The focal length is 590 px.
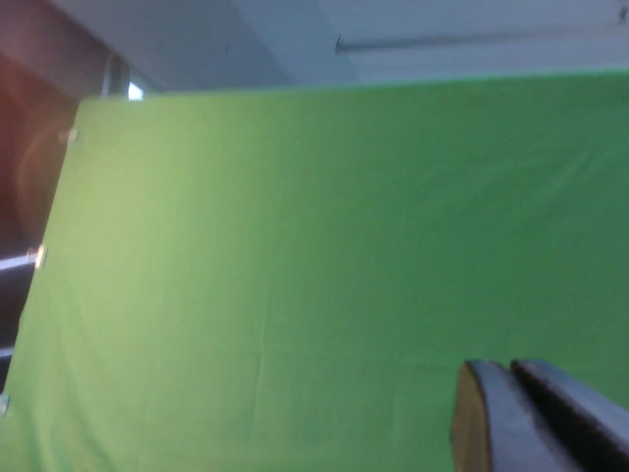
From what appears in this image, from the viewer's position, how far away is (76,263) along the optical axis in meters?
0.991

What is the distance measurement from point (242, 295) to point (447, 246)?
0.975ft

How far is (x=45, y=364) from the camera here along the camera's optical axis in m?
0.958

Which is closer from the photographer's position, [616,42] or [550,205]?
[550,205]

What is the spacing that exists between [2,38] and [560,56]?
189.7 centimetres

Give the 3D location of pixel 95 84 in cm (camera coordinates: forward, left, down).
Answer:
(142.4, 52.8, -36.4)

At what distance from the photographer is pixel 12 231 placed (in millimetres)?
1189

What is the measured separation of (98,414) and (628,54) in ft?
6.949

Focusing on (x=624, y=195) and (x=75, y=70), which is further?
(x=75, y=70)

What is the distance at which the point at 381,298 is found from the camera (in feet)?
2.531

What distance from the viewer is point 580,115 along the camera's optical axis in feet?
2.442

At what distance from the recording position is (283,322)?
2.673ft

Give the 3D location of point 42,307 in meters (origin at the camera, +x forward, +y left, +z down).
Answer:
(0.997, 0.463, 0.121)

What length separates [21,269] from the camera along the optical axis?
1.203 meters

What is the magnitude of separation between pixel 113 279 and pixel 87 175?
0.714 ft

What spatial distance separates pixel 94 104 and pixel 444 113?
0.658 m

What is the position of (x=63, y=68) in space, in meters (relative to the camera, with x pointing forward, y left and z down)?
(1.333, 0.566, -0.378)

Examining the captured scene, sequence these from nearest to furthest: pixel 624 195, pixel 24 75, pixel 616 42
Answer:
pixel 624 195 → pixel 24 75 → pixel 616 42

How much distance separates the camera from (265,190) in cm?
89.1

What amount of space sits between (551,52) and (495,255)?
6.005 feet

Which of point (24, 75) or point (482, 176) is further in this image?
point (24, 75)

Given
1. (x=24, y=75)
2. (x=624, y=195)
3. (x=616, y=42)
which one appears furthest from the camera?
(x=616, y=42)

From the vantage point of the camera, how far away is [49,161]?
126.9 cm
